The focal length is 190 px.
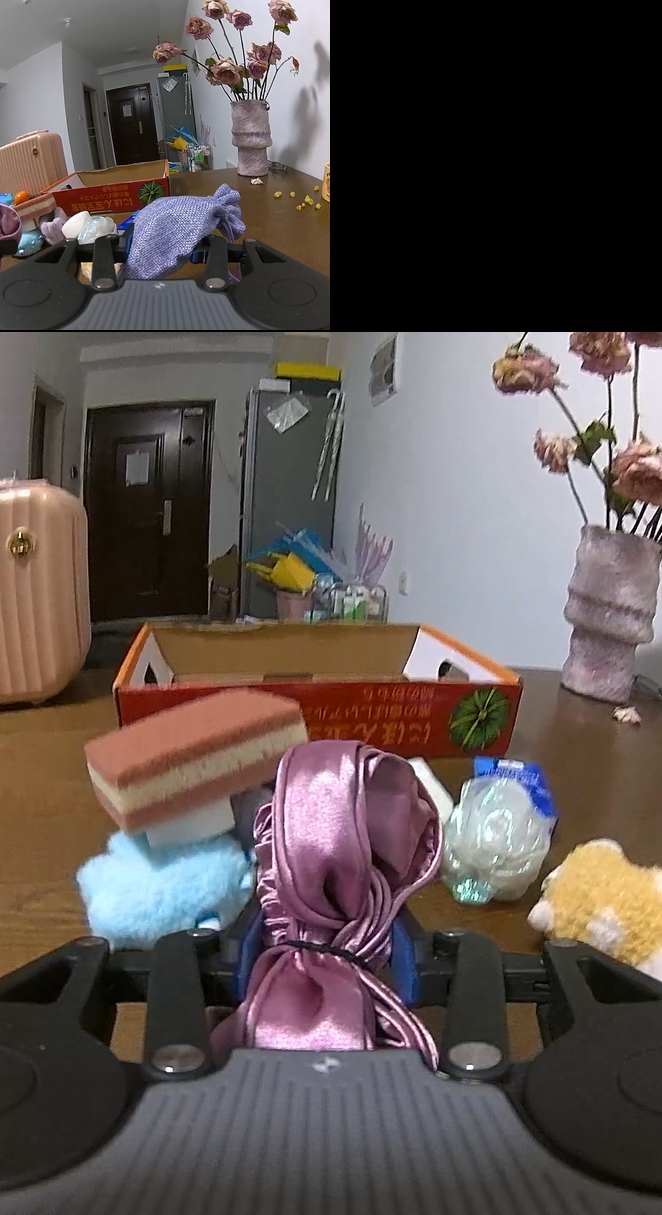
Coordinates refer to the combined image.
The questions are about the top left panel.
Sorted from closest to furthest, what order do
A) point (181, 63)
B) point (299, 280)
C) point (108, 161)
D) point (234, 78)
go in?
point (299, 280), point (234, 78), point (181, 63), point (108, 161)

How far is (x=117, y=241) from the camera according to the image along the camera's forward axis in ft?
0.313

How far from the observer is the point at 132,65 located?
14.164 ft

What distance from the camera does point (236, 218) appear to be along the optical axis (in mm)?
127

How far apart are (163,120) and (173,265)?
3.141 meters

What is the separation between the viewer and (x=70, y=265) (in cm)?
6.5

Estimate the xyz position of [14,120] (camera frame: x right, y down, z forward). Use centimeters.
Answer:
(-269.9, -88.9, 256.3)

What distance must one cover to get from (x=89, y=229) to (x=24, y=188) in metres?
0.553

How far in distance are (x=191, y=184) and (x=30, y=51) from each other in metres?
3.563

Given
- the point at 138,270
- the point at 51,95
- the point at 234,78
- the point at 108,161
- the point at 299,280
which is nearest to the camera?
the point at 299,280

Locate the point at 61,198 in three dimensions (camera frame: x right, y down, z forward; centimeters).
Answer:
(-25.1, 7.7, 40.6)

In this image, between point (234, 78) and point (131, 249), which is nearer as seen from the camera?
point (131, 249)

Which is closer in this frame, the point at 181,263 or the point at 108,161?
the point at 181,263

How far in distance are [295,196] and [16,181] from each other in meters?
0.915

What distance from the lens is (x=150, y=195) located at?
407 millimetres

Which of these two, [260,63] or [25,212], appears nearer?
[25,212]

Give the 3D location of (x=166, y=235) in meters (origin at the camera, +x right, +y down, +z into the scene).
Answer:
(0.001, 0.039, 0.099)

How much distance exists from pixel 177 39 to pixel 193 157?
8.016 ft

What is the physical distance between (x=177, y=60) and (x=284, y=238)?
3.970 m

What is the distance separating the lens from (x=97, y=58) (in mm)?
3590

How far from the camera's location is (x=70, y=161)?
277.7 cm

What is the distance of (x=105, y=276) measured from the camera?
5.8 centimetres

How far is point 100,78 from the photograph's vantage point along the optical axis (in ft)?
14.651
